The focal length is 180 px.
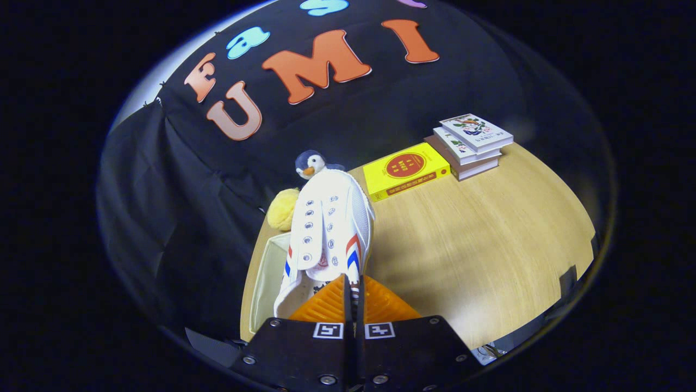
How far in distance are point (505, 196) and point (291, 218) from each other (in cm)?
67.1

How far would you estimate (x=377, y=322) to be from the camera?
7.7 centimetres

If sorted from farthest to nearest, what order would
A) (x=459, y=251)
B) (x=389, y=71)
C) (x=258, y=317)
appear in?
(x=389, y=71)
(x=459, y=251)
(x=258, y=317)

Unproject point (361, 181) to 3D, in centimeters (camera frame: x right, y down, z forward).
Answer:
(2.7, -9.4, 65.8)

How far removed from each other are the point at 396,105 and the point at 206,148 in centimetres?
102.7

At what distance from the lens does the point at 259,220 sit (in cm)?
101.0

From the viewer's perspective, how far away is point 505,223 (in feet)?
1.013

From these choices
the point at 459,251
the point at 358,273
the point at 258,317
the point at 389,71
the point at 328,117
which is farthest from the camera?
the point at 328,117

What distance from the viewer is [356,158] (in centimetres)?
81.6

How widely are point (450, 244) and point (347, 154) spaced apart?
2.071 feet

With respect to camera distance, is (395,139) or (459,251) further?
(395,139)

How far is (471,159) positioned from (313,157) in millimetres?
490

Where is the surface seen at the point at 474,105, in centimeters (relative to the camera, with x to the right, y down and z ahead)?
(54.1, -50.4, 54.4)

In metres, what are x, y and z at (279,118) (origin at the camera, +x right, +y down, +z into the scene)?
(-0.329, -0.424, 0.654)

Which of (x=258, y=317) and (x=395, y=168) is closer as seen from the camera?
(x=258, y=317)

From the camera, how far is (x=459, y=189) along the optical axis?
0.444m

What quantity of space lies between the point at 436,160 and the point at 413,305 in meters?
0.472

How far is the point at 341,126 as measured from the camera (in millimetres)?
690

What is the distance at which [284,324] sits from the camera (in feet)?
0.209

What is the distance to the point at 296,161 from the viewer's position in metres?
0.546

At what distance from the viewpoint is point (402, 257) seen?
38.5cm

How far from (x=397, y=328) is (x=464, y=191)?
479 mm

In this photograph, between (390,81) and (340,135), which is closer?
(390,81)
